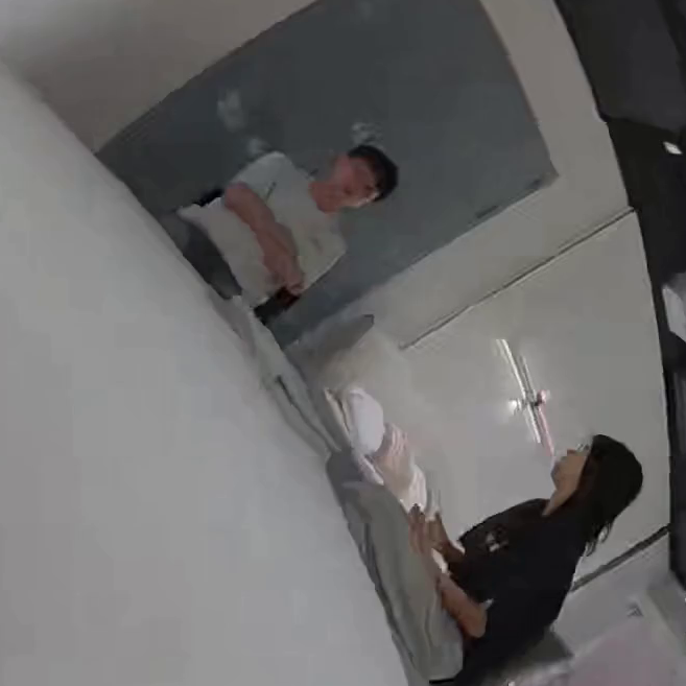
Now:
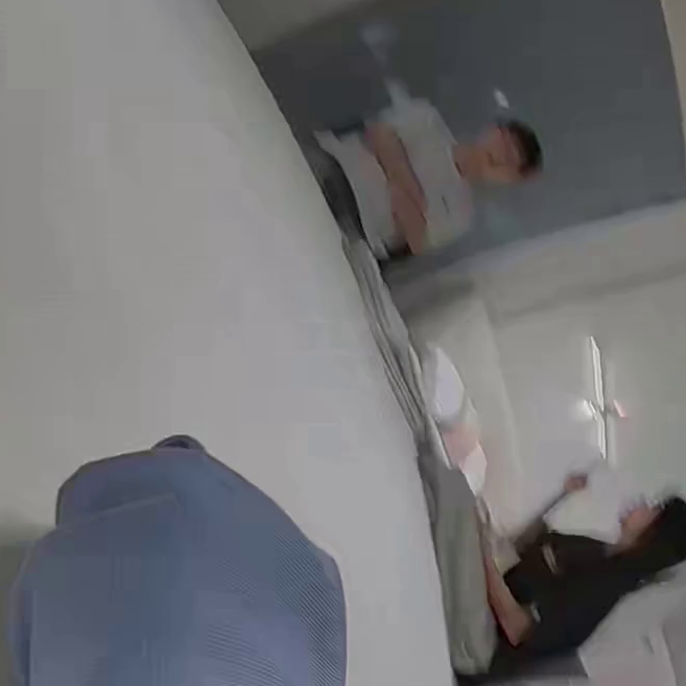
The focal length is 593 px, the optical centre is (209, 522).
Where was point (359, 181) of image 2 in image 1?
[227, 242]
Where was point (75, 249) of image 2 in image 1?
out of view
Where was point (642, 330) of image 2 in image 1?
[545, 314]
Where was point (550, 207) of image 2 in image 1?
[429, 223]
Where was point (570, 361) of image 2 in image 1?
[485, 365]
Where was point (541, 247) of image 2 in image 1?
[426, 263]
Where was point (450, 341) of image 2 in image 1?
[365, 377]
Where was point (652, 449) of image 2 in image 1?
[587, 426]
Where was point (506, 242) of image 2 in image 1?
[391, 267]
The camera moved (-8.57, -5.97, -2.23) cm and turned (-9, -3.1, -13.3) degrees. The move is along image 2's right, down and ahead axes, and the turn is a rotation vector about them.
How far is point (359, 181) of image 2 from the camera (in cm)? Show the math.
Same point in image 1: (227, 242)
Lens distortion: too large to triangulate
Depth ≈ 150.4 cm
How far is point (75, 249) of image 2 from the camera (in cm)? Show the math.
Same point in image 1: out of view, so can't triangulate
Depth ≈ 22.4 cm
